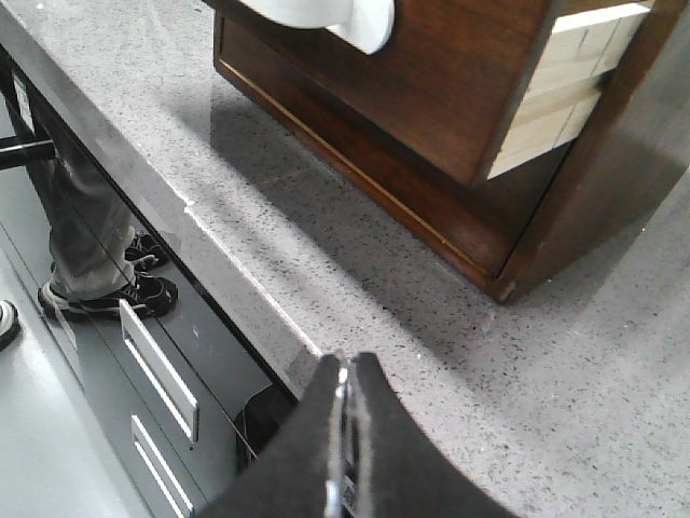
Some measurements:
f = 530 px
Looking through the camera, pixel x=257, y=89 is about 442mm away.
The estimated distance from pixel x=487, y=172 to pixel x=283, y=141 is 240mm.
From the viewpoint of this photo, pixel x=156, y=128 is 398mm away.
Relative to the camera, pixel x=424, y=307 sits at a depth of 313mm.
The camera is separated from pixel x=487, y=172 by 211mm.
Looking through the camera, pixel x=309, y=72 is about 264mm away.
